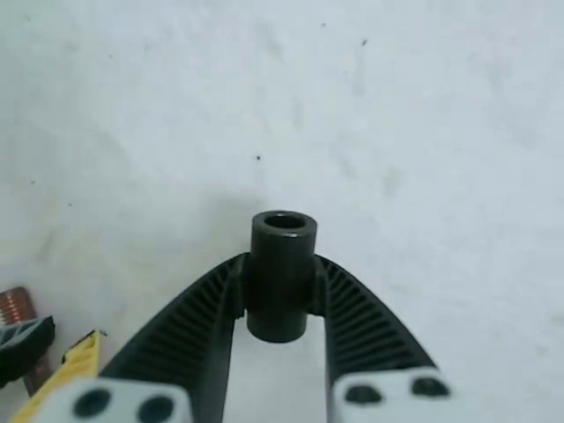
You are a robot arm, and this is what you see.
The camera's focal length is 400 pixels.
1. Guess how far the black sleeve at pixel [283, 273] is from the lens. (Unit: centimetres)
11.4 cm
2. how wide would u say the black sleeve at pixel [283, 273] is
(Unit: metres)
0.022 m
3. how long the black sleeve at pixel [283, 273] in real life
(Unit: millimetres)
41 mm
